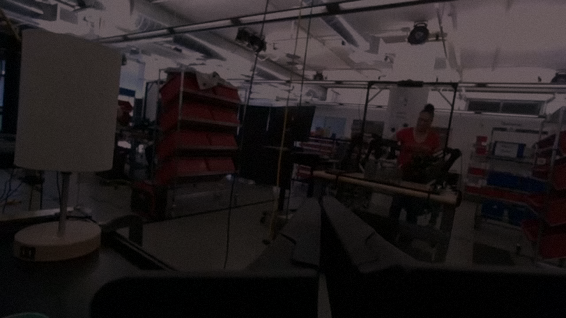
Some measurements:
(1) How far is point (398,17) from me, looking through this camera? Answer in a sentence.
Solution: Measured from the camera, point (398,17) is 11.1 feet away.
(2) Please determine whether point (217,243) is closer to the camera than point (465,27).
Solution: yes
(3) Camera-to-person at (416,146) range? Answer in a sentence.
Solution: From the look of it, the person at (416,146) is 8.2 feet from the camera.
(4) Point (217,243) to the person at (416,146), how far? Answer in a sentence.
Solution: distance from point (217,243) to the person at (416,146) is roughly 6.6 feet
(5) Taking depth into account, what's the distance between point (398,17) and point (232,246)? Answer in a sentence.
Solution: In the real scene, point (398,17) and point (232,246) are separated by 10.4 feet, point to point.
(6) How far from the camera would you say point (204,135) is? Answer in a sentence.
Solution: From the viewpoint of this photo, point (204,135) is 11.7 feet away.
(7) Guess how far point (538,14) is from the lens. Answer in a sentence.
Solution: Measured from the camera, point (538,14) is 9.9 feet away.
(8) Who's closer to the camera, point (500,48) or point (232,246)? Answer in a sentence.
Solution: Between point (500,48) and point (232,246), the one that comes first in depth is point (232,246).
